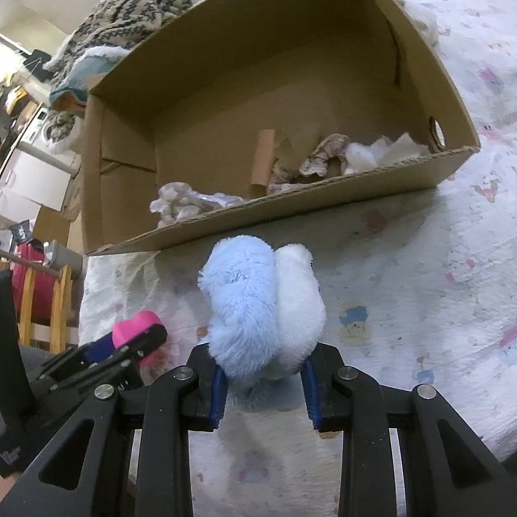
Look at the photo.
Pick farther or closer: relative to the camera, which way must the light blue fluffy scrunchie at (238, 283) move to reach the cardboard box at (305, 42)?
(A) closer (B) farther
B
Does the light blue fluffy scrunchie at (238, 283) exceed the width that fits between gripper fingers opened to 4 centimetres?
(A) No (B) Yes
A
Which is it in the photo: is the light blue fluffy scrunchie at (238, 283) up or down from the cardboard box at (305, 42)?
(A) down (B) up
A
